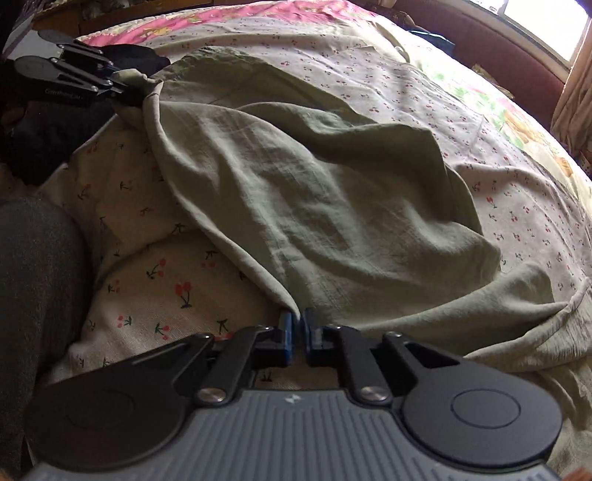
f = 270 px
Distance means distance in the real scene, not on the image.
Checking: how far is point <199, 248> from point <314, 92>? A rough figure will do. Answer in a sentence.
The vector from point <199, 248> to point <314, 92> has a length of 0.18m.
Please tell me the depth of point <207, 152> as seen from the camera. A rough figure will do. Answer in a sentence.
Point <207, 152> lies at roughly 0.17m from the camera.
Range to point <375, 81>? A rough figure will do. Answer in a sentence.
In camera coordinates, point <375, 81> has a depth of 0.39m.
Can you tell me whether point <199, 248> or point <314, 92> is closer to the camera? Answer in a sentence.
Of point <199, 248> and point <314, 92>, the camera is closer to point <199, 248>.
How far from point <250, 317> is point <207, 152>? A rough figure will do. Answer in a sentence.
Point <207, 152> and point <250, 317> sit about 0.11m from each other.
